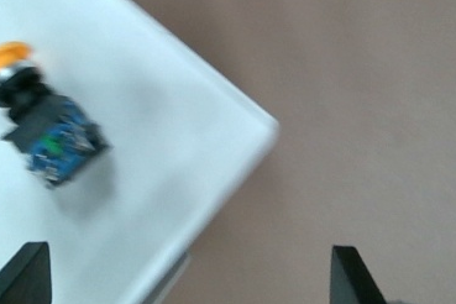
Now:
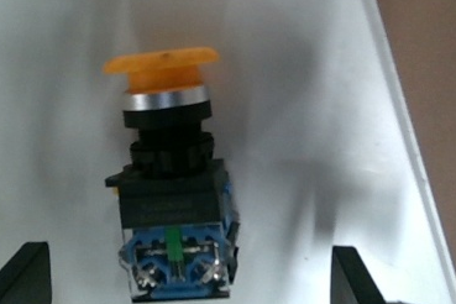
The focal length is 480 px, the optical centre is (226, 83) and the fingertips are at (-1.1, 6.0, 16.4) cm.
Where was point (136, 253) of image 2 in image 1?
[37, 163]
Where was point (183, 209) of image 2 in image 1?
[44, 124]
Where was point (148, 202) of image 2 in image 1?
[25, 131]
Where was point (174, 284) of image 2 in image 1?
[65, 165]
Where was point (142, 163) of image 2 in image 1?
[13, 116]
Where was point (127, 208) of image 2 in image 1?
[18, 142]
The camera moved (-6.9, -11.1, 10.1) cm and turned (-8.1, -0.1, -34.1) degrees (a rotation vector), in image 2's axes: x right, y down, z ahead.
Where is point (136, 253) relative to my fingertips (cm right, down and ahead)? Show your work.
Same point in image 1: (37, 163)
Lens distortion: small
With the camera's turn undone = (37, 163) rotated by (8.1, 0.1, 34.1) degrees = (45, -21)
Disparity in y = -21 − 253 = -274 px
Pixels from centre = -21 − 83 = -104 px
Depth = (focal length × move down − pixels from centre × move ahead) ÷ disparity = (480 × (-11.1) − (-104) × 10.1) ÷ (-274) = (-5328 − (-1050.4)) ÷ (-274) = -4277.6 ÷ (-274) = 15.6 cm
Right of the camera = (x − centre x) × depth ÷ focal length = (136 − 226) × 15.6 ÷ 480 = -2.9 cm
Down from the camera = (y − centre y) × depth ÷ focal length = (253 − 83) × 15.6 ÷ 480 = 5.5 cm
From the fingertips = (right, down, depth) − fingertips = (-2.9, 5.5, 15.6) − (-1.1, 6.0, 16.4) = (-1.8, -0.5, -0.8) cm
Would the fingertips close on that exact spot? yes
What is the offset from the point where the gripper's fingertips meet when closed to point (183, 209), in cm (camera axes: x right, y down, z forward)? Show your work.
Same point in image 1: (44, 124)
Lens distortion: small
With the camera's turn undone = (44, 124) rotated by (8.1, 0.1, 34.1) degrees = (71, -50)
Disparity in y = -50 − 209 = -259 px
Pixels from centre = -50 − 83 = -133 px
Depth = (focal length × move down − pixels from centre × move ahead) ÷ disparity = (480 × (-11.1) − (-133) × 10.1) ÷ (-259) = (-5328 − (-1343.3)) ÷ (-259) = -3984.7 ÷ (-259) = 15.4 cm
Right of the camera = (x − centre x) × depth ÷ focal length = (183 − 226) × 15.4 ÷ 480 = -1.4 cm
Down from the camera = (y − centre y) × depth ÷ focal length = (209 − 83) × 15.4 ÷ 480 = 4.0 cm
From the fingertips = (right, down, depth) − fingertips = (-1.4, 4.0, 15.4) − (-1.1, 6.0, 16.4) = (-0.3, -2.0, -1.0) cm
Would the fingertips close on that exact spot? no
